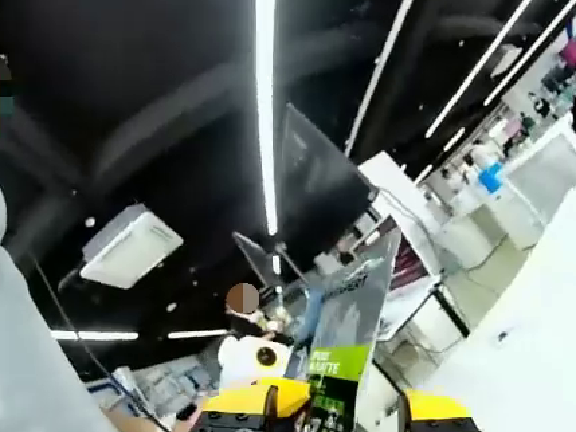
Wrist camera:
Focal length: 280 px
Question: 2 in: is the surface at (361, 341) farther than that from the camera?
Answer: Yes.

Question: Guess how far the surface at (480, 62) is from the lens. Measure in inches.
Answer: Approx. 148.0 in.

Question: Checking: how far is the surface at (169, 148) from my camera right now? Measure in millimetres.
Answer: Approx. 2399 mm.

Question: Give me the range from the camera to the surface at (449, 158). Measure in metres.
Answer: Approx. 5.180 m.

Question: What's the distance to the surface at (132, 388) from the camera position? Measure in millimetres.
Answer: Approx. 3592 mm.

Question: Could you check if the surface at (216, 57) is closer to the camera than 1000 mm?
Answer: No.

